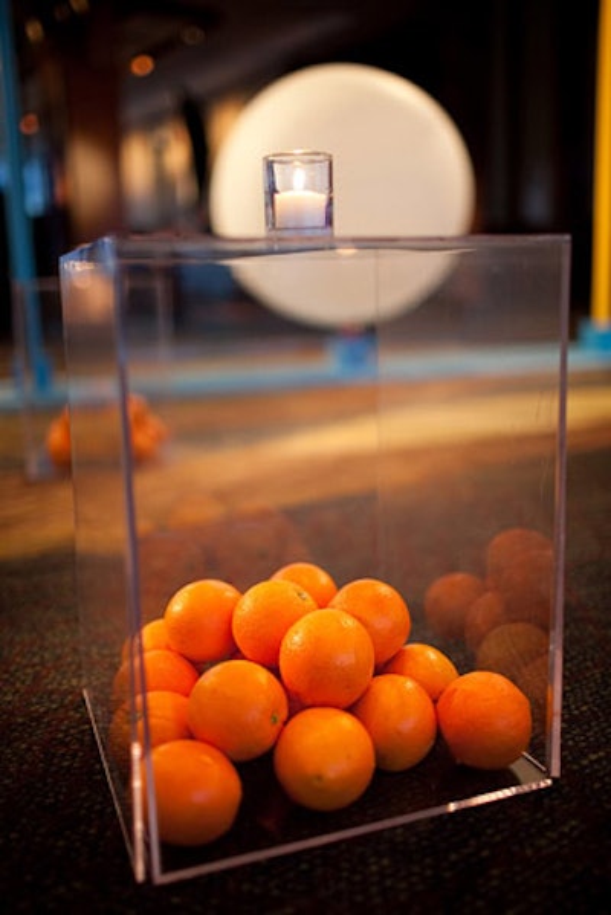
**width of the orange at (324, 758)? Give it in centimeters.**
7.4

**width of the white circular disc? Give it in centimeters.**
48.0

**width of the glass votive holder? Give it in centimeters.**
5.2

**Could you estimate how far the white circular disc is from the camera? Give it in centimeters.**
237.9

